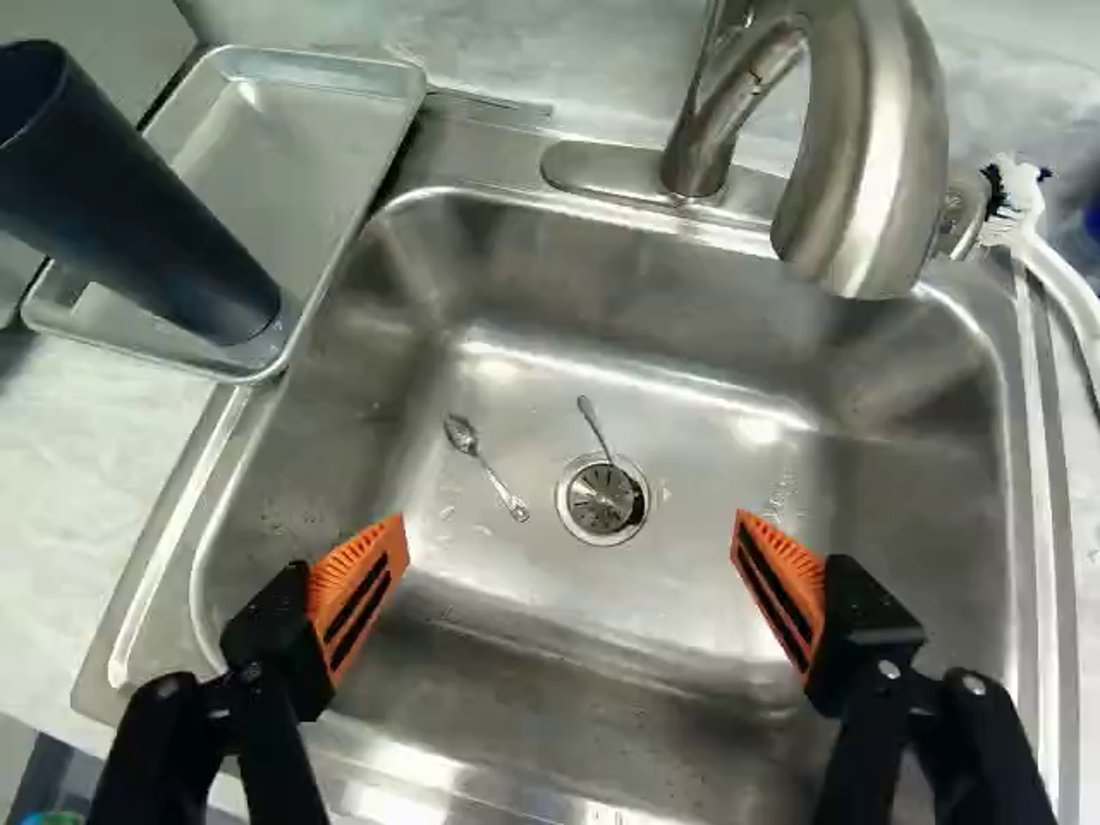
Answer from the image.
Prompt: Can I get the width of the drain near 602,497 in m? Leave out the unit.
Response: 0.110

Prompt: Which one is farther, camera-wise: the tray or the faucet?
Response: tray

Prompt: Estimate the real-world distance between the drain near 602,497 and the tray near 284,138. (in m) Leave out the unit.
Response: 0.487

